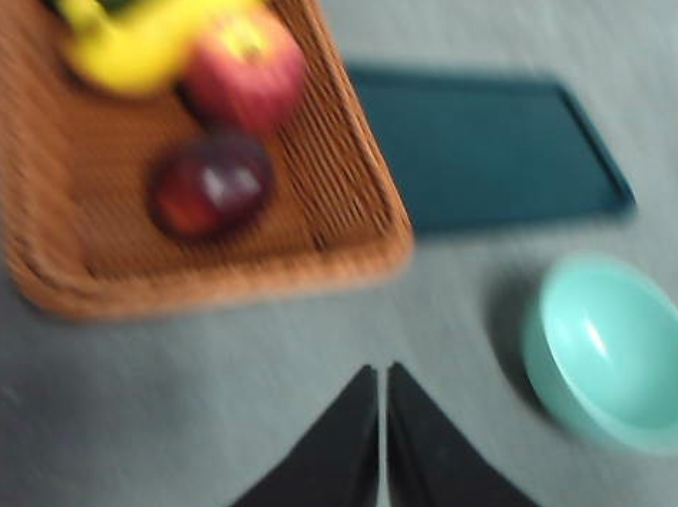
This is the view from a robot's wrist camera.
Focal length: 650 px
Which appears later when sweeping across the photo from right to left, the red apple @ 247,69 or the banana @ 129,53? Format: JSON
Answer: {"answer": "the banana"}
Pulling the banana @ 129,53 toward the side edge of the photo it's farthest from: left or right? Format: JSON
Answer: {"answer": "right"}
